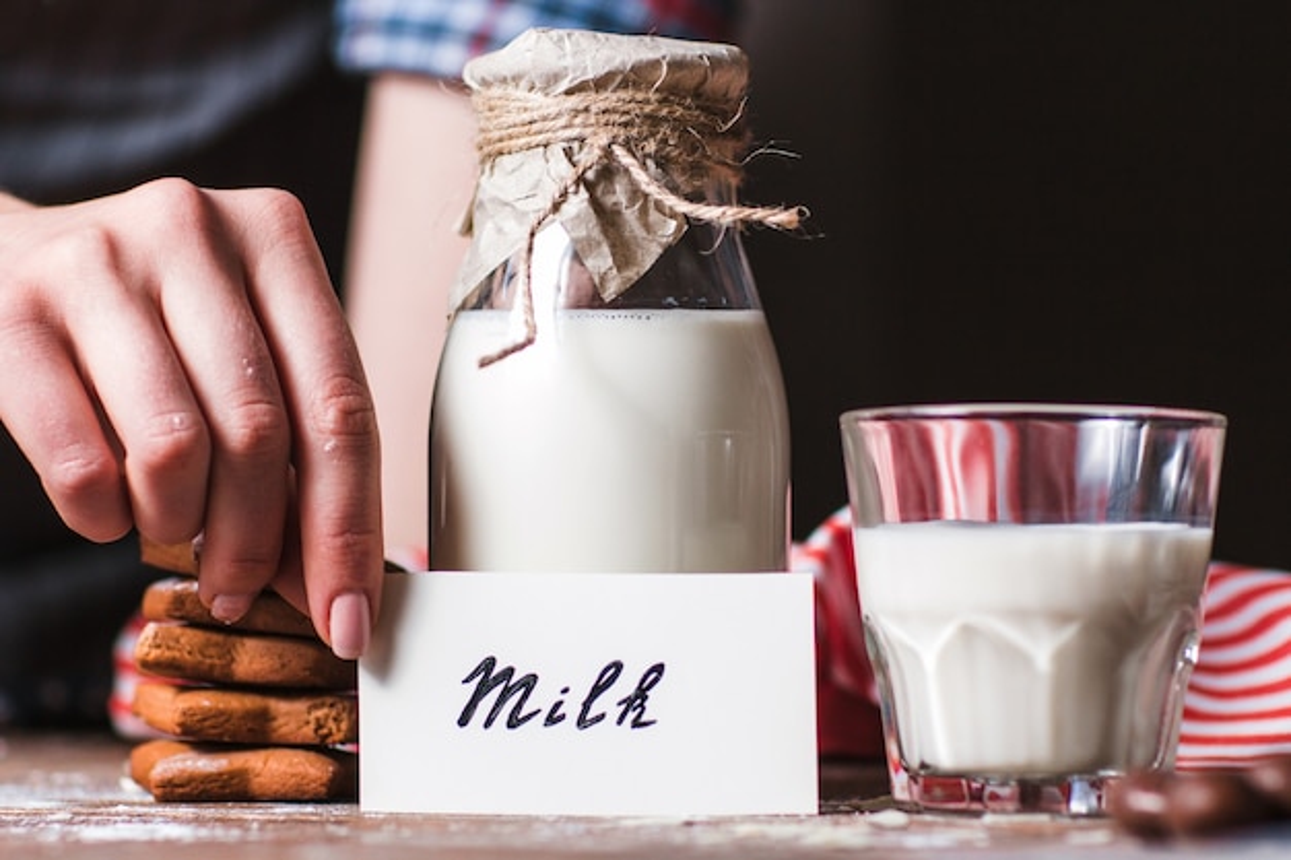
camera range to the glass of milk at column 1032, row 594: 21.9 inches
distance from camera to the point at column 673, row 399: 23.1 inches
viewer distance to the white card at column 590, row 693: 22.5 inches
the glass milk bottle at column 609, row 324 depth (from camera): 23.0 inches
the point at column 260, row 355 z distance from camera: 22.3 inches
